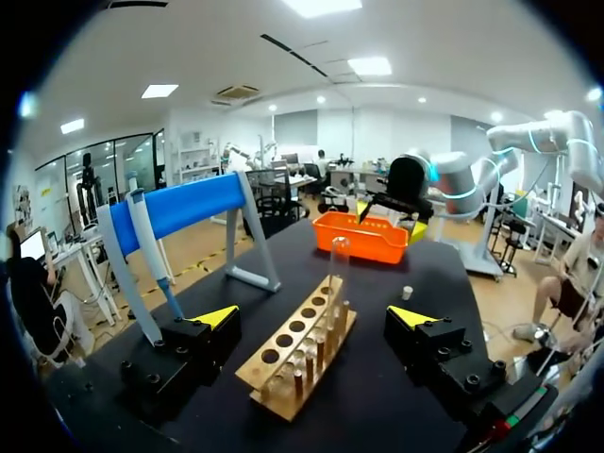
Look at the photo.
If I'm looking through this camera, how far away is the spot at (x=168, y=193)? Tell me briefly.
Somewhere near 0.24 m.
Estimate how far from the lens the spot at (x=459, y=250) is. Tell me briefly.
Approximately 2.02 m.
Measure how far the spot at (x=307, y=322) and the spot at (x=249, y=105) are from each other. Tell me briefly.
I get 5.22 m.
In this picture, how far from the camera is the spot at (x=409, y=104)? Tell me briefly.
Maybe 3.56 m.
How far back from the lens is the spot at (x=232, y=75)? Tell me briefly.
The camera is 2.37 m from the spot at (x=232, y=75).
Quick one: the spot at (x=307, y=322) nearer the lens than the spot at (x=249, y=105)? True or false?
True.
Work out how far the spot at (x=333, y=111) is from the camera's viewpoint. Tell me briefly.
It's 4.68 m away.
